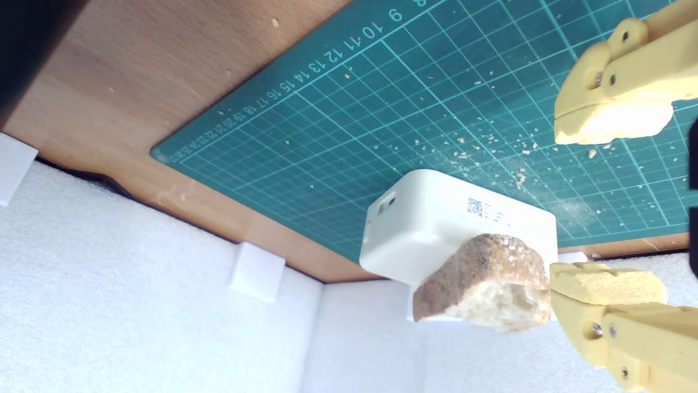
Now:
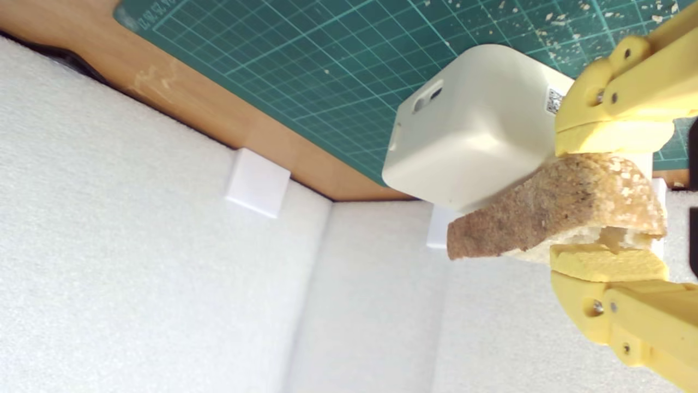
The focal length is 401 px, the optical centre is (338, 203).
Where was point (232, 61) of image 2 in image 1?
[240, 181]
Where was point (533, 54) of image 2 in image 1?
[452, 174]
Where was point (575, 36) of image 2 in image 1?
[476, 163]
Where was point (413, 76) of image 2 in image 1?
[375, 188]
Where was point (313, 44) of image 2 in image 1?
[301, 170]
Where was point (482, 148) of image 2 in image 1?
[424, 240]
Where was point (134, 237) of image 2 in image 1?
[151, 327]
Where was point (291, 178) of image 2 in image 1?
[286, 265]
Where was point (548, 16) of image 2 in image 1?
[455, 153]
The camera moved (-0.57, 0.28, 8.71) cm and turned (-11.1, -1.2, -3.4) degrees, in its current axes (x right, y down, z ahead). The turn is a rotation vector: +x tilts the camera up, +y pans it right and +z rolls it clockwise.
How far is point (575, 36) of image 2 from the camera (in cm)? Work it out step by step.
Same point in image 1: (476, 163)
Lens distortion: small
Corrected for the turn = (476, 163) rotated by (11.1, 1.2, 3.4) degrees = (495, 90)
Parallax in x = 495 - 575 = -80 px
Pixels from centre = 495 - 338 = 157 px
Depth = (focal length * move right - pixels from centre * move ahead) / parallax = (401 * (-0.57) - 157 * 8.71) / (-80) = (-228.57 - 1367.47) / (-80) = -1596.04 / (-80) = 20.0 cm
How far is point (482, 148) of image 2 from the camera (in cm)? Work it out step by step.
Same point in image 1: (424, 240)
Lens distortion: small
Corrected for the turn = (424, 240) rotated by (11.1, 1.2, 3.4) degrees = (433, 167)
Parallax in x = 433 - 482 = -49 px
Pixels from centre = 433 - 338 = 95 px
Depth = (focal length * move right - pixels from centre * move ahead) / parallax = (401 * (-0.57) - 95 * 8.71) / (-49) = (-228.57 - 827.45) / (-49) = -1056.02 / (-49) = 21.6 cm
